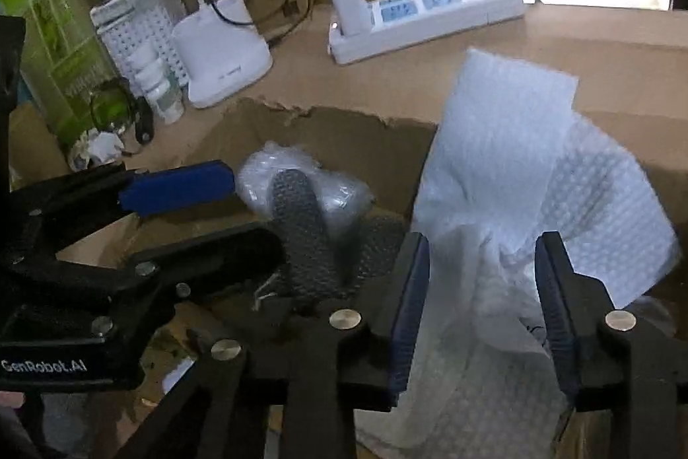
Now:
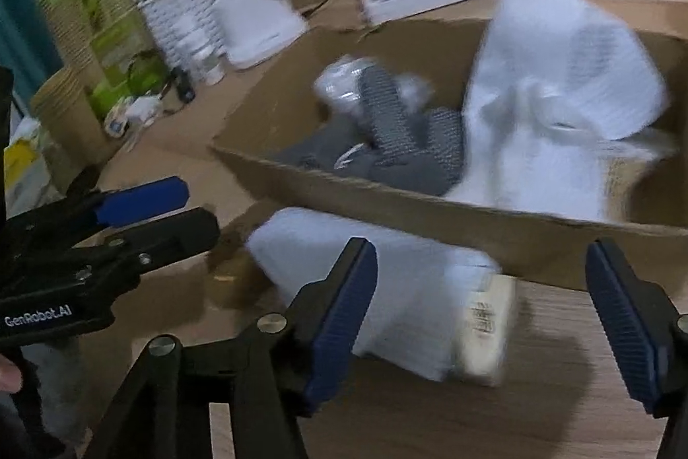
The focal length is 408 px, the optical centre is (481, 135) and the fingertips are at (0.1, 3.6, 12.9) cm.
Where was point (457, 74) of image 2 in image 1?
[406, 179]
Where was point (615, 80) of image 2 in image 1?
[609, 237]
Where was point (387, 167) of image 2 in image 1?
[302, 316]
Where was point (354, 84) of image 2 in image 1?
[269, 195]
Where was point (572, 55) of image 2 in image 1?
[550, 193]
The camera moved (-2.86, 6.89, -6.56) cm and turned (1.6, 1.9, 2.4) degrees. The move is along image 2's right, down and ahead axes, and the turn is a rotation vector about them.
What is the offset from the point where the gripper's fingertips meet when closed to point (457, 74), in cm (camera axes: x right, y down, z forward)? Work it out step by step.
Same point in image 1: (406, 179)
Lens distortion: small
Without the rotation = (406, 179) rotated by (-1.6, -1.9, -2.4) degrees = (394, 194)
Disparity in y = 194 − 74 = 120 px
Pixels from centre = 194 − 135 = 59 px
Depth = (focal length × move down − pixels from centre × move ahead) / disparity = (408 × 6.89 − 59 × (-6.56)) / 120 = (2811.12 − (-387.04)) / 120 = 3198.16 / 120 = 26.7 cm
Right of the camera = (x − centre x) × depth / focal length = (457 − 481) × 26.7 / 408 = -1.6 cm
Down from the camera = (y − centre y) × depth / focal length = (74 − 135) × 26.7 / 408 = -4.0 cm
Offset = (right, down, depth) − fingertips = (-1.6, -4.0, 26.7) − (0.1, 3.6, 12.9) = (-1.7, -7.6, 13.8) cm
Would closing now pinch that exact spot? no
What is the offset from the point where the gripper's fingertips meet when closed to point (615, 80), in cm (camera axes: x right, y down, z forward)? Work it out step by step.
Same point in image 1: (609, 237)
Lens distortion: small
Without the rotation = (609, 237) rotated by (-1.6, -1.9, -2.4) degrees = (600, 243)
Disparity in y = 243 − 80 = 163 px
Pixels from centre = 243 − 135 = 108 px
Depth = (focal length × move down − pixels from centre × move ahead) / disparity = (408 × 6.89 − 108 × (-6.56)) / 163 = (2811.12 − (-708.48)) / 163 = 3519.6 / 163 = 21.6 cm
Right of the camera ≈ 7.5 cm
Down from the camera ≈ -3.0 cm
Offset = (right, down, depth) − fingertips = (7.5, -3.0, 21.6) − (0.1, 3.6, 12.9) = (7.4, -6.6, 8.7) cm
Would closing now pinch that exact spot? no
